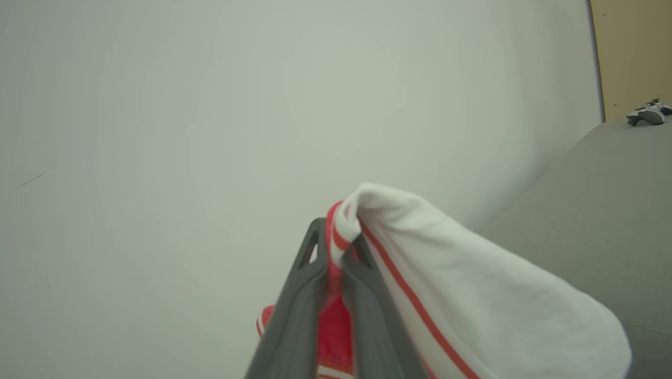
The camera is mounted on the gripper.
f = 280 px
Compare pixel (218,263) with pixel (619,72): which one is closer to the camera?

Going with pixel (218,263).

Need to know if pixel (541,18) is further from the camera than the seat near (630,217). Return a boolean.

True

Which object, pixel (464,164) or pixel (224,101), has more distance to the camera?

The more distant is pixel (464,164).

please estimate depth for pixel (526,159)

Pixel (526,159) sits about 120 centimetres away.

